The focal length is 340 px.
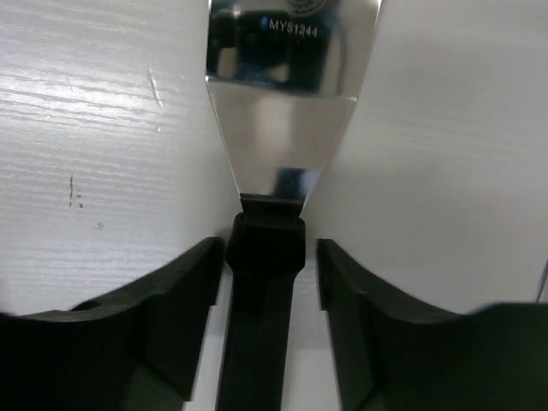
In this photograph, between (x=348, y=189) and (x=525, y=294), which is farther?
(x=525, y=294)

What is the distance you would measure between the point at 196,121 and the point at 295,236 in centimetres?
6.1

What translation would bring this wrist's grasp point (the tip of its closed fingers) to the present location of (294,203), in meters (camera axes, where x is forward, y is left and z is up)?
(-0.009, -0.011, 0.019)

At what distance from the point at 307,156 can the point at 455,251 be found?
3.55 inches

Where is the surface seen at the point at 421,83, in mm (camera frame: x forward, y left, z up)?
(139, -58, 50)

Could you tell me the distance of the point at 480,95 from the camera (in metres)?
0.143

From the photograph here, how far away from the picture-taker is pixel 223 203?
0.145 meters

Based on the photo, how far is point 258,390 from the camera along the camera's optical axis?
0.144 meters

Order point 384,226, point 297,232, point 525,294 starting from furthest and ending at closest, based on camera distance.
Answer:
point 525,294 → point 384,226 → point 297,232

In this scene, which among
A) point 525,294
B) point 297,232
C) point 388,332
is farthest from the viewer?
point 525,294

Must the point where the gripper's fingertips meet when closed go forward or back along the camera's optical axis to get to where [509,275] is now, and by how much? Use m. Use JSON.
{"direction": "forward", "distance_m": 0.023}

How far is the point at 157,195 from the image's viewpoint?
0.463 ft

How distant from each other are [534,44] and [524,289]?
0.393 feet

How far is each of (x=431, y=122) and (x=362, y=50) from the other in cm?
4.3

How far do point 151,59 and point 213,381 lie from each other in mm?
153

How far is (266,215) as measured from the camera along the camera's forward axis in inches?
5.46

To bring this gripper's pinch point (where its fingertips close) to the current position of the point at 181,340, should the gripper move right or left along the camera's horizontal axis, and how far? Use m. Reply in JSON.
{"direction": "left", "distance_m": 0.025}

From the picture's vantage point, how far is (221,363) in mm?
152

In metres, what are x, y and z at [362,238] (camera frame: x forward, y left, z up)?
(0.157, -0.038, -0.016)

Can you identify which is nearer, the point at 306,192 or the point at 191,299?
the point at 191,299

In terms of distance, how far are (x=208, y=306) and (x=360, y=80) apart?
0.110 meters

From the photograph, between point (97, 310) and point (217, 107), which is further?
point (217, 107)

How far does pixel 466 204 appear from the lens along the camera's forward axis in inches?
6.19

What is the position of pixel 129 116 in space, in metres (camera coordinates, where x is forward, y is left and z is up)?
(0.131, 0.060, 0.034)

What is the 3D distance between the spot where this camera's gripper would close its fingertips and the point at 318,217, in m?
0.026

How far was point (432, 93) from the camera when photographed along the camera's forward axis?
0.460 ft

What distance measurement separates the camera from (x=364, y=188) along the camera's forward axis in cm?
15.0
